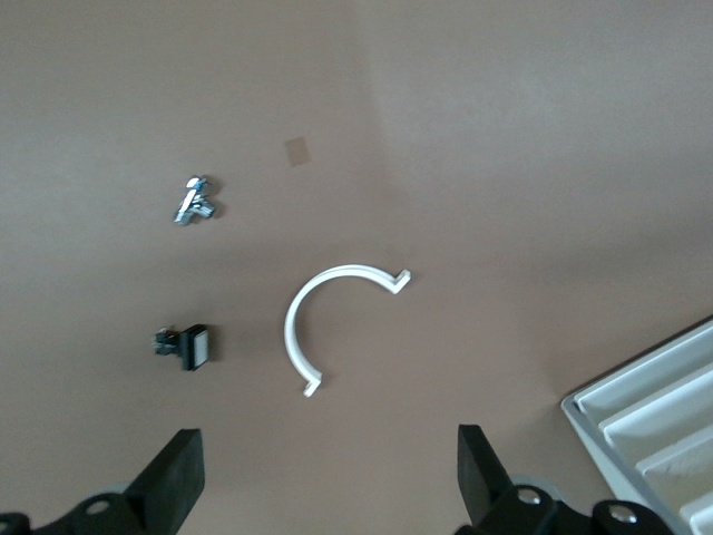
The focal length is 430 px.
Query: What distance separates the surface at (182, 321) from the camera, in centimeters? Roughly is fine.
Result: 54
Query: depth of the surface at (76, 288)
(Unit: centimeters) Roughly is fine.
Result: 53
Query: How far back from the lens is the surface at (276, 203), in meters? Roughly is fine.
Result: 0.51
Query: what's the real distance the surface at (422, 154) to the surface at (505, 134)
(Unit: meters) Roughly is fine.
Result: 0.10
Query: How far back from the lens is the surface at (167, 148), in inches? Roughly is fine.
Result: 20
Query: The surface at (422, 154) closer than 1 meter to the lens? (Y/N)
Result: Y
